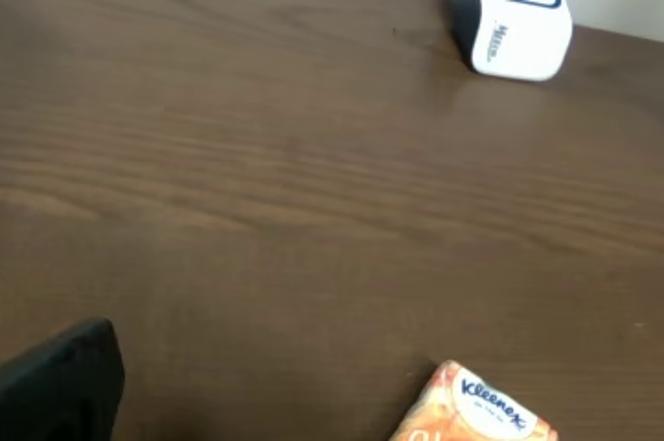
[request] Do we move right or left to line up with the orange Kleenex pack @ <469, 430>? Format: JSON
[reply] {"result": "right"}
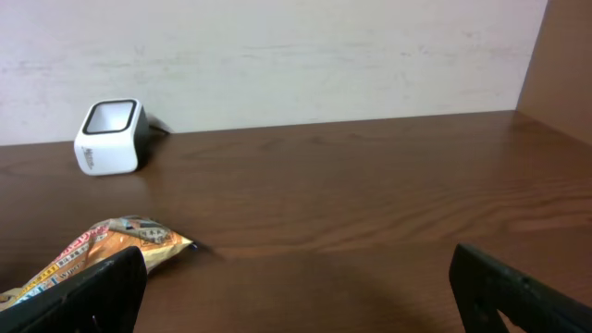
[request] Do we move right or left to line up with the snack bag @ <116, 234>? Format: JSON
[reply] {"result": "left"}
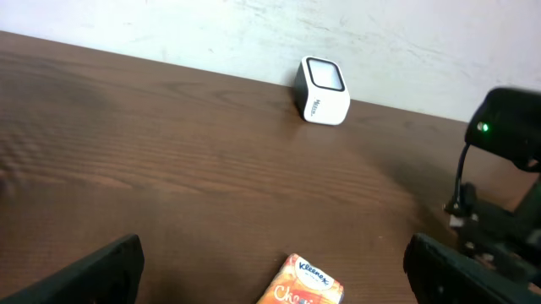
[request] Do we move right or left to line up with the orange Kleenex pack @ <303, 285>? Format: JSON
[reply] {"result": "right"}
